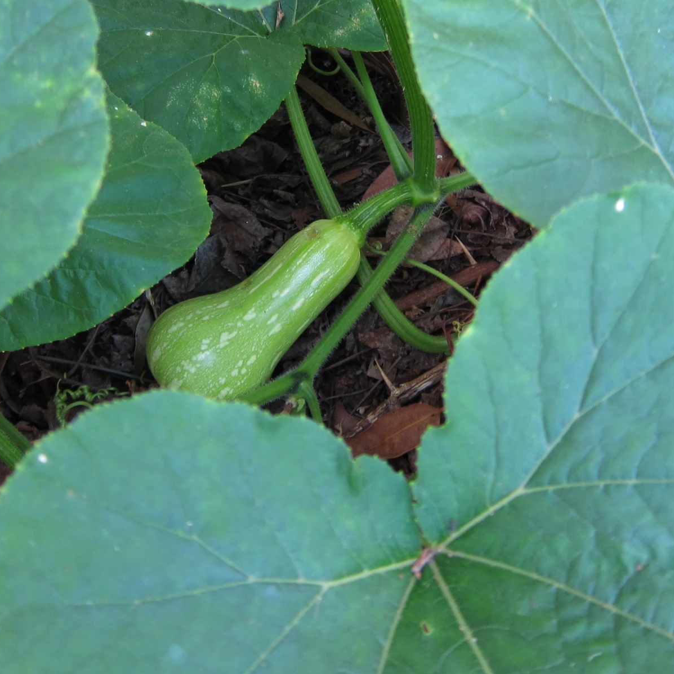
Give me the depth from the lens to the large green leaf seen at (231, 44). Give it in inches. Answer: 27.1 in.
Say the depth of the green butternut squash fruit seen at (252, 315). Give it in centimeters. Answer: 69.8 cm.
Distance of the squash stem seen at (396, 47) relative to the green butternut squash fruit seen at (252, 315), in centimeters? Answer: 18.6 cm.
